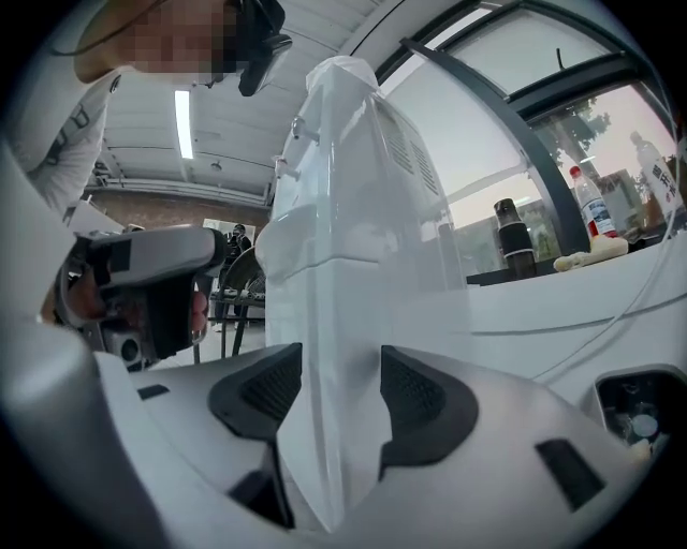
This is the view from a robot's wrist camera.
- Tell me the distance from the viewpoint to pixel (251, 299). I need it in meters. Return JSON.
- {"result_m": 0.53}
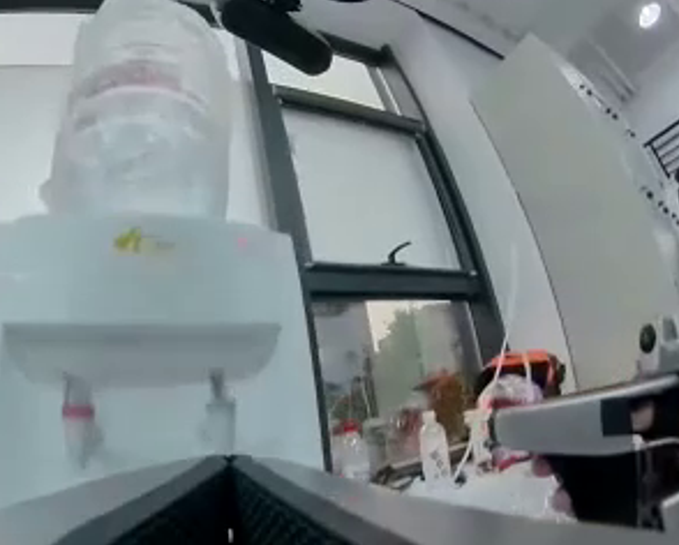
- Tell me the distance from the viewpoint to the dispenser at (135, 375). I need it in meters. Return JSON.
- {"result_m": 0.25}
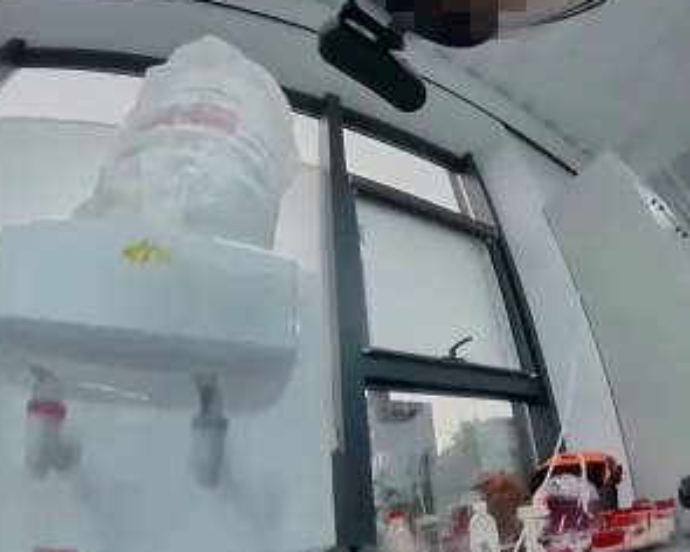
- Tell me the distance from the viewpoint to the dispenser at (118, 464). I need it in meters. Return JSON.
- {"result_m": 0.20}
